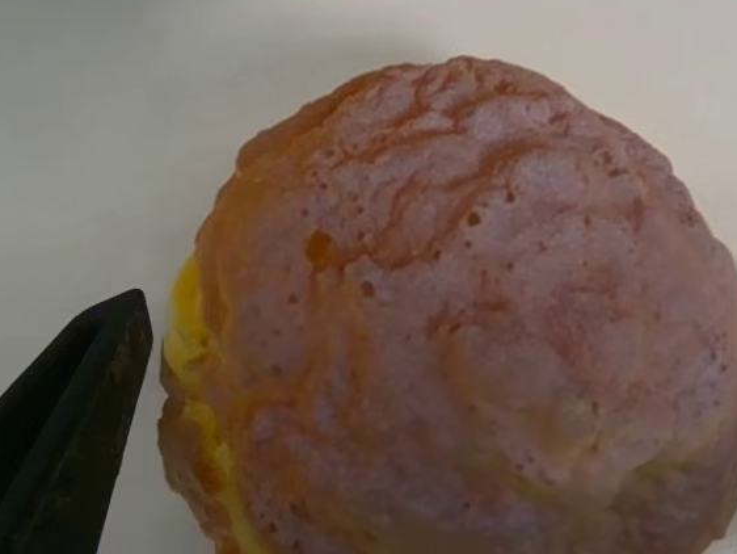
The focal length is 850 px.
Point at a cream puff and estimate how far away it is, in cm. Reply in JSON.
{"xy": [459, 374], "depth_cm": 7.9}
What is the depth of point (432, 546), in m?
0.082
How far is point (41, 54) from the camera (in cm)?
14.9
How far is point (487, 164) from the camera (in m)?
0.086
